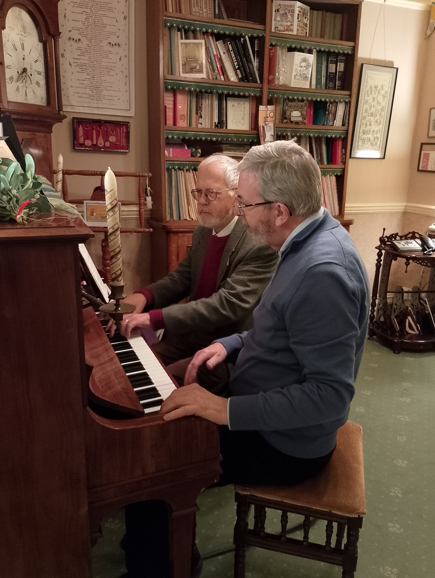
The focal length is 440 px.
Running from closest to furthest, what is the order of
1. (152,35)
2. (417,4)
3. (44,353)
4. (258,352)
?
1. (44,353)
2. (258,352)
3. (152,35)
4. (417,4)

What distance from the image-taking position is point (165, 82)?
2.64m

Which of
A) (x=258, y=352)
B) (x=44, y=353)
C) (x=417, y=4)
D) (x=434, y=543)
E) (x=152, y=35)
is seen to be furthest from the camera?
(x=417, y=4)

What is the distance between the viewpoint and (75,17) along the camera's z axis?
8.51 ft

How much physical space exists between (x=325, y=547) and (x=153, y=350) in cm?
90

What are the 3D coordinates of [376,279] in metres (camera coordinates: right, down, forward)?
(1.18, -0.07, 3.25)

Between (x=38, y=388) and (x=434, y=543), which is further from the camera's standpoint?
(x=434, y=543)

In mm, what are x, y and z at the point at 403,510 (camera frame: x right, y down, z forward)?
(731, 869, 1705)

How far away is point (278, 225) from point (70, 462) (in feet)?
2.41

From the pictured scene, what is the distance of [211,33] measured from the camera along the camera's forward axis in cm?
272

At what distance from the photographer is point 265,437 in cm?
112

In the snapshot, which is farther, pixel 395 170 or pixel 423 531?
pixel 395 170

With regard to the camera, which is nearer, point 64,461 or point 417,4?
point 64,461

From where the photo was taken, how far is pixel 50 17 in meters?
1.73

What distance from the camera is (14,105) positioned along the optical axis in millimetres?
1696

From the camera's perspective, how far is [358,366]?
1.08m

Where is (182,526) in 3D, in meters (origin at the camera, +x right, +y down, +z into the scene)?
(-0.08, 0.54, 0.99)

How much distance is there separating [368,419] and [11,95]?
225 centimetres

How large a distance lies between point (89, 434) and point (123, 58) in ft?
8.65

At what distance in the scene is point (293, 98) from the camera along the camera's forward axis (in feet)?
9.84

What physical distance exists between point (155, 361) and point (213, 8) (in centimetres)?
244

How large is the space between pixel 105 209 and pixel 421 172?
9.29ft

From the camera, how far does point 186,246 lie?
2.80 m
